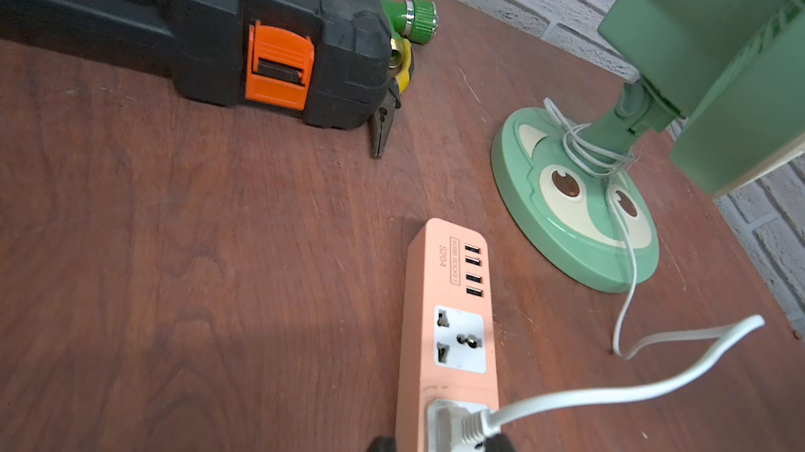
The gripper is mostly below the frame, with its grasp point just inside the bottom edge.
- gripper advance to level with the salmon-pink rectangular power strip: 0.084 m.
